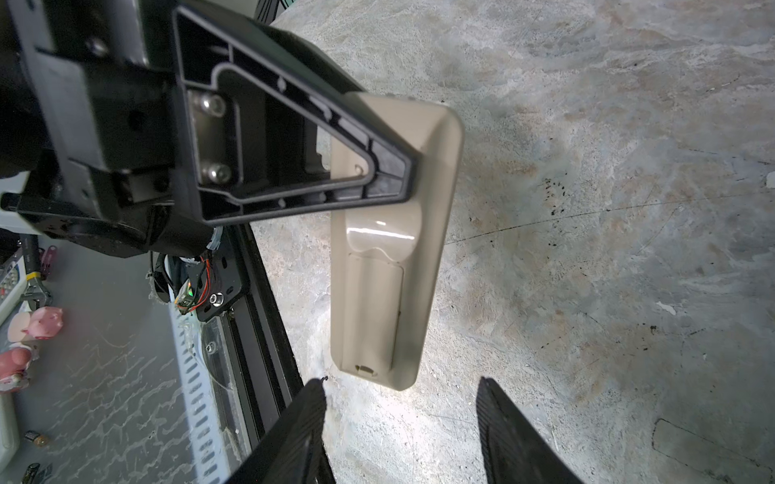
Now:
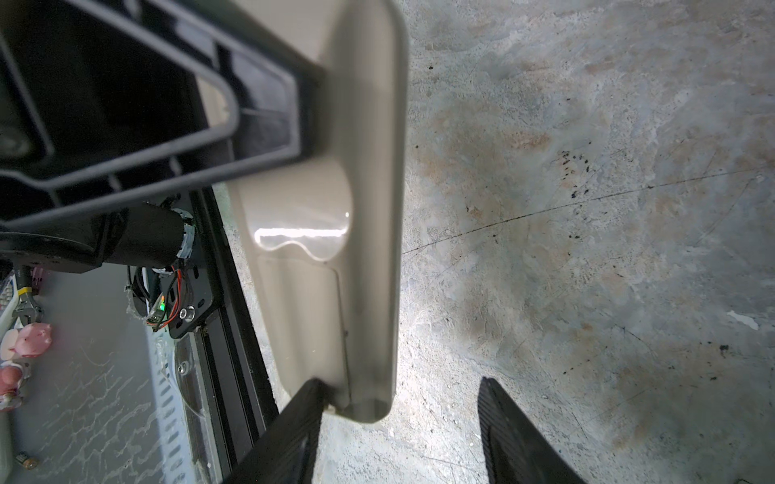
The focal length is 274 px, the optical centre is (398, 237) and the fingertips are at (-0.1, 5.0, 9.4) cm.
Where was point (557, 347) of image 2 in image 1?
[537, 327]
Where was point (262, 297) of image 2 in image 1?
[341, 286]
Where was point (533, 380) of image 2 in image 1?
[519, 352]
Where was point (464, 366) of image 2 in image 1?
[465, 343]
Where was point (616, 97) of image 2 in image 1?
[586, 140]
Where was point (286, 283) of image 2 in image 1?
[365, 276]
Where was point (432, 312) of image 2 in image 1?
[439, 300]
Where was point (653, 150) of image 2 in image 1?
[611, 183]
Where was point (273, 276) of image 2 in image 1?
[357, 270]
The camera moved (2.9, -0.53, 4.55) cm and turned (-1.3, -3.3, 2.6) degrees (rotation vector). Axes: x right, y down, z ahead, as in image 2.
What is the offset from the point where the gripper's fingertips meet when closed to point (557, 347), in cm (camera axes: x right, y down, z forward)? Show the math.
Match in image 1: (537, 327)
Lens distortion: small
With the camera's turn undone = (537, 327) rotated by (1.3, 3.3, -2.6) degrees = (560, 316)
Parallax in y = 316 - 347 = -31 px
Pixels from centre = 316 - 237 = 79 px
Depth = (focal length * move down - pixels from centre * move ahead) / parallax = (274 * (-0.53) - 79 * 4.55) / (-31) = (-145.22 - 359.45) / (-31) = -504.67 / (-31) = 16.3 cm
Right of the camera ≈ 9.5 cm
Down from the camera ≈ 6.1 cm
Offset = (right, down, depth) - fingertips = (9.5, 6.1, 16.3) - (-0.1, 5.0, 9.4) = (9.6, 1.1, 6.9) cm
Would the fingertips close on that exact spot? no
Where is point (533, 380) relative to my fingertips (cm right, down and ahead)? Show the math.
Match in image 1: (519, 352)
Lens distortion: small
With the camera's turn undone = (519, 352) rotated by (1.3, 3.3, -2.6) degrees = (542, 342)
Parallax in y = 342 - 380 = -38 px
Pixels from centre = 342 - 237 = 105 px
Depth = (focal length * move down - pixels from centre * move ahead) / parallax = (274 * (-0.53) - 105 * 4.55) / (-38) = (-145.22 - 477.75) / (-38) = -622.97 / (-38) = 16.4 cm
Right of the camera ≈ 8.1 cm
Down from the camera ≈ 8.0 cm
Offset = (right, down, depth) - fingertips = (8.1, 8.0, 16.4) - (-0.1, 5.0, 9.4) = (8.2, 3.0, 7.0) cm
Would the fingertips close on that exact spot? no
